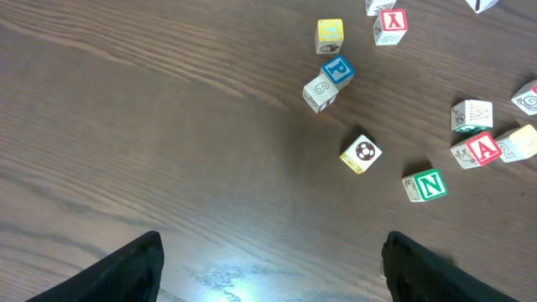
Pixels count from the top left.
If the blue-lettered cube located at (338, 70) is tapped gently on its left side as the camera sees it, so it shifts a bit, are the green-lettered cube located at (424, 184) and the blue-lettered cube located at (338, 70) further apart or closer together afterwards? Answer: closer together
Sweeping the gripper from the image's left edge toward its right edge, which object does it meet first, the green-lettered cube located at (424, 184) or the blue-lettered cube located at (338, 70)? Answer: the blue-lettered cube
